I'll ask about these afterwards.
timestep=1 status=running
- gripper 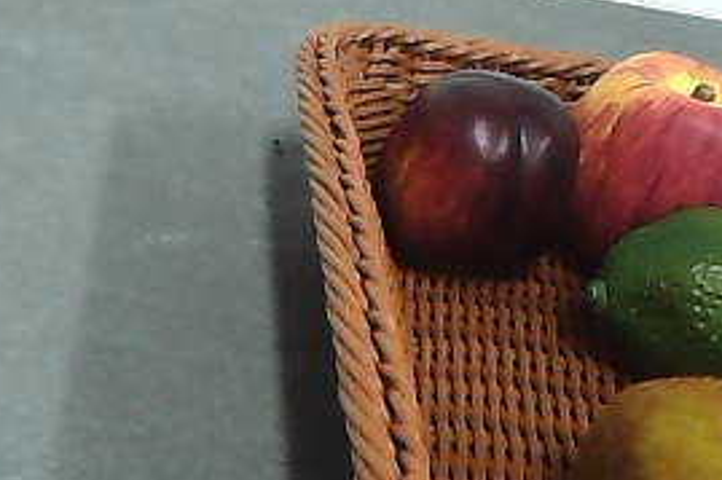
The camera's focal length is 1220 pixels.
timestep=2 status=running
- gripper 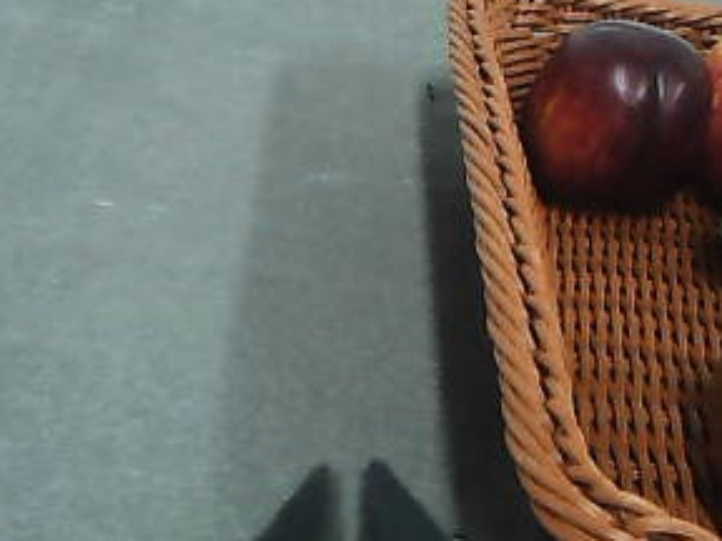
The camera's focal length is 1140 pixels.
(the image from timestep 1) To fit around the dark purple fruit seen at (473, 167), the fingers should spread 6.0 cm.
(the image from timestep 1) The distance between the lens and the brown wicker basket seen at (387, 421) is 24.9 cm.
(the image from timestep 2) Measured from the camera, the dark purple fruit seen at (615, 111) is 37.2 cm away.
